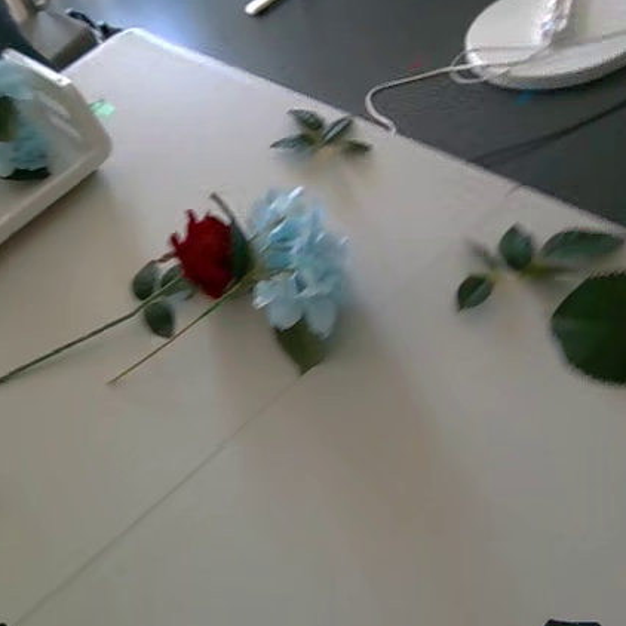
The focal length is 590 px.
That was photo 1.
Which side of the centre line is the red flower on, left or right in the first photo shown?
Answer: left
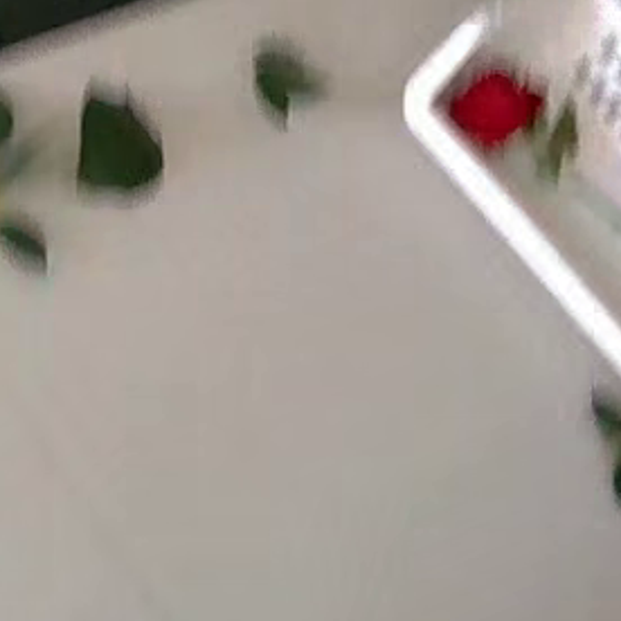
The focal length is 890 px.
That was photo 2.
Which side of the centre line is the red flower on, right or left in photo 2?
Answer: right
